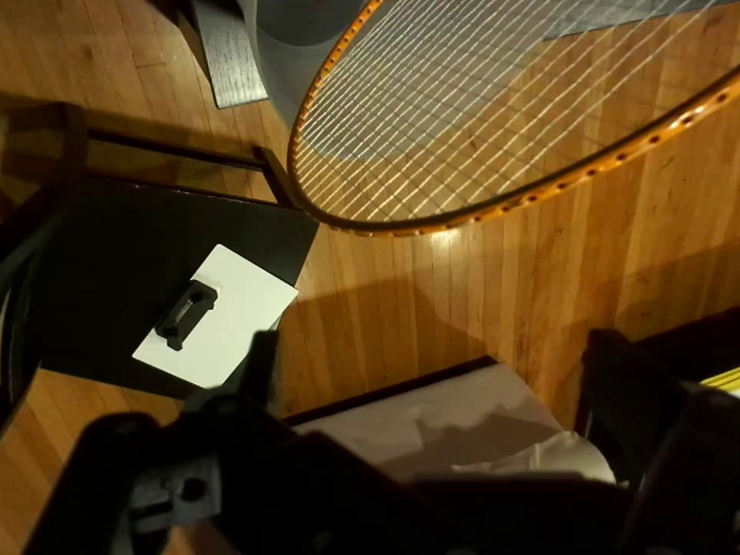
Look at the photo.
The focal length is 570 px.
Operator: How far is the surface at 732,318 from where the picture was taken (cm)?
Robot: Approx. 246.6 centimeters.
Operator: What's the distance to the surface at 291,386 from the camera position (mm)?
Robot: Approx. 1827 millimeters.
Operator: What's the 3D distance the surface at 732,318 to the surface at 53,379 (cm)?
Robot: Approx. 256.9 centimeters.
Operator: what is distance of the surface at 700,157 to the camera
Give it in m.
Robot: Approx. 1.976 meters.
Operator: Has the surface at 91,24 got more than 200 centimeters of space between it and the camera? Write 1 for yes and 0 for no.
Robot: 0
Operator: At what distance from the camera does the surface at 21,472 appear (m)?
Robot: Approx. 1.659 meters.
